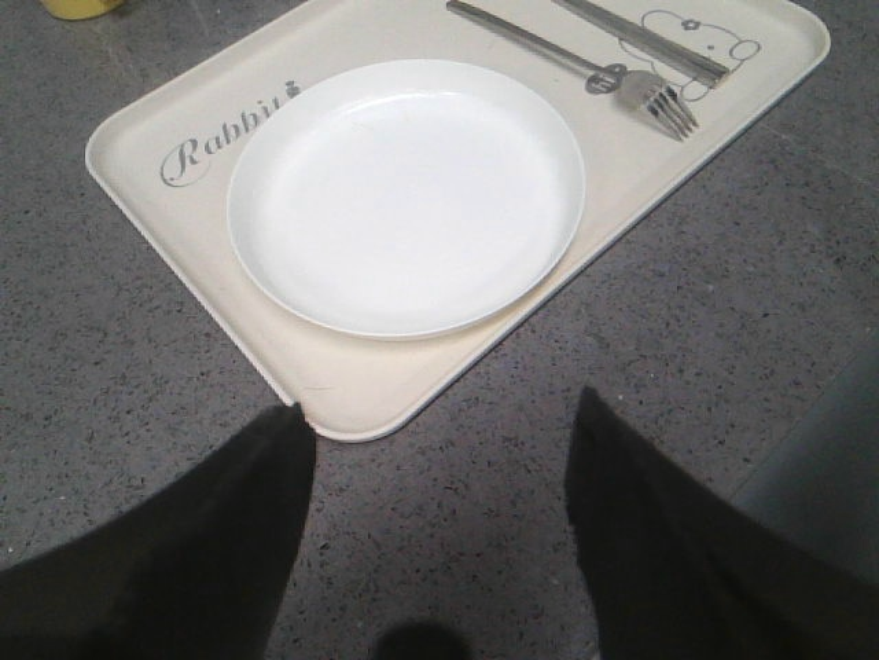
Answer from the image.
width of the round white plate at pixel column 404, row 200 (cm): 18
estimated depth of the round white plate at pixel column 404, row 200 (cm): 36
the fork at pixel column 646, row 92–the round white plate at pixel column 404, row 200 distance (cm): 15
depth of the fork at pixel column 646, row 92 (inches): 15
